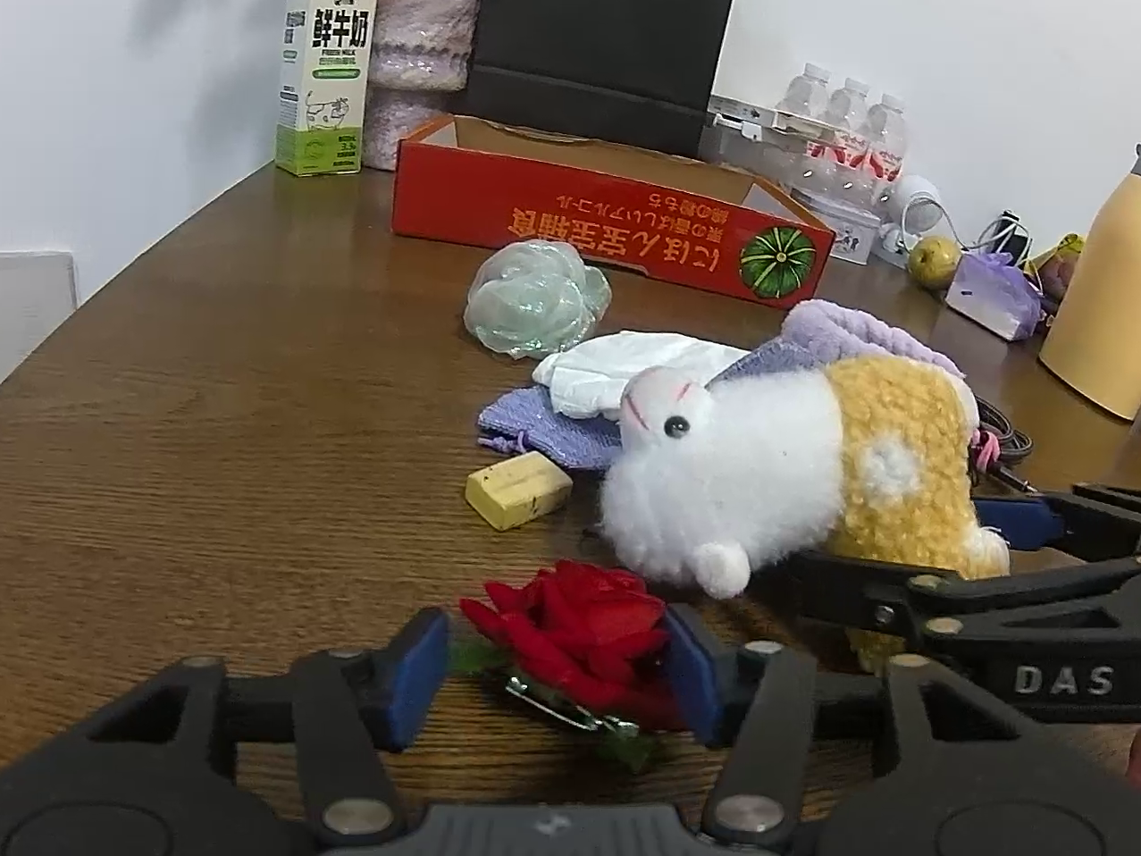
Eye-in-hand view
- Looking at the red fabric rose @ [582, 626], would the yellow eraser @ [522, 489] have to come closer to the camera or go farther from it to end up there? Format: JSON
- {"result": "closer"}
- From where the camera sits, is the yellow eraser @ [522, 489] closer or farther than the red cardboard box @ [477, 182]? Format: JSON
- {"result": "closer"}
- Up or down: where is the yellow eraser @ [522, 489] in the image relative to the red cardboard box @ [477, 182]? Format: JSON
- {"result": "down"}
- Up or down: where is the yellow eraser @ [522, 489] in the image relative to the red fabric rose @ [582, 626]? Format: JSON
- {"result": "up"}
- Hey, can you tell me if the yellow eraser @ [522, 489] is wider than 10mm? Format: JSON
- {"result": true}
